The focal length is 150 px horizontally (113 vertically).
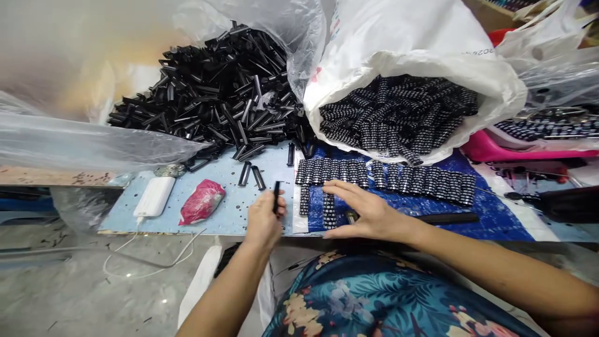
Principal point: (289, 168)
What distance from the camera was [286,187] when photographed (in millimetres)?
397

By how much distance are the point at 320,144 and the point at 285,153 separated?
0.116m

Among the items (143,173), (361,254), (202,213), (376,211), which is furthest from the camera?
(143,173)

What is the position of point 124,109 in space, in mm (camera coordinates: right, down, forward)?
(-580, -273, 512)

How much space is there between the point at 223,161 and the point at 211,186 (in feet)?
0.436

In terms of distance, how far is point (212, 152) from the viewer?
477 mm

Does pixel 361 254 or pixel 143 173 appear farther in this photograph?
pixel 143 173

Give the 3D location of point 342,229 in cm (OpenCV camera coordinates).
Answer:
(8.8, 13.2, 23.8)

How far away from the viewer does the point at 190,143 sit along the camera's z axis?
17.74 inches

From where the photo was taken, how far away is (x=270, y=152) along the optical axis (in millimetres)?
477

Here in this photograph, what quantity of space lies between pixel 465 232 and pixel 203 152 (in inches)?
28.84

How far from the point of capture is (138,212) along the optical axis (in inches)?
16.03

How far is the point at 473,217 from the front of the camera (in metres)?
0.304

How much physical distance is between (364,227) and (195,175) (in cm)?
50.4

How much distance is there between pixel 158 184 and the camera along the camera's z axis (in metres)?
0.440

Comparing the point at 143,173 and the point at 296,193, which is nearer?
the point at 296,193

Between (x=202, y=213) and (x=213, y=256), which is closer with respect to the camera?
(x=202, y=213)

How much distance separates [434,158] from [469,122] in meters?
0.131

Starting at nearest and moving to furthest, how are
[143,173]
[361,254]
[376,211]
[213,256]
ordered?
[376,211]
[361,254]
[213,256]
[143,173]

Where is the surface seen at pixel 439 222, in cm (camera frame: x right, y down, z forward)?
(31.9, 15.3, 31.0)

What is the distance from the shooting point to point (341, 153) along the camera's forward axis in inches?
16.78

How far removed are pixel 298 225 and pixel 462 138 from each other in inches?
16.97

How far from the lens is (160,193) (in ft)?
1.402
